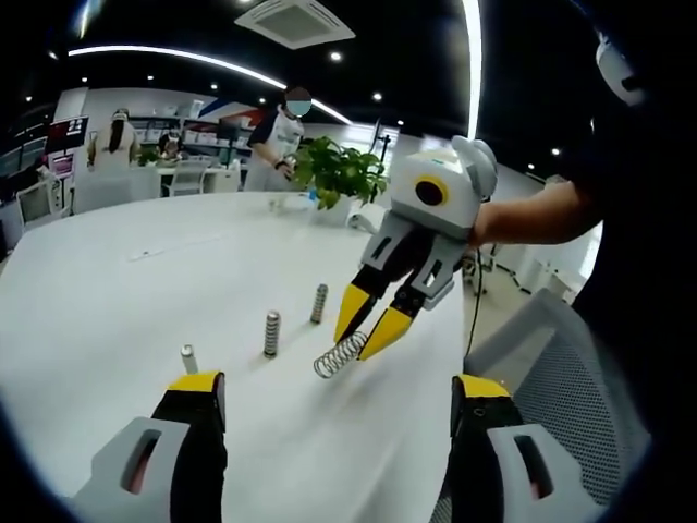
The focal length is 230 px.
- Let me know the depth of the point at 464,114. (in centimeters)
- 320.0 centimeters
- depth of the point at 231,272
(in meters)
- 0.377 meters
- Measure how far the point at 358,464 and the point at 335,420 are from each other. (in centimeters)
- 5.0 centimeters
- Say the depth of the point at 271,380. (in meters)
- 0.206 meters
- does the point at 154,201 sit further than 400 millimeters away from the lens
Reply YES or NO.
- YES
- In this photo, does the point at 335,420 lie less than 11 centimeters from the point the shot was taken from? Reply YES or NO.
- NO
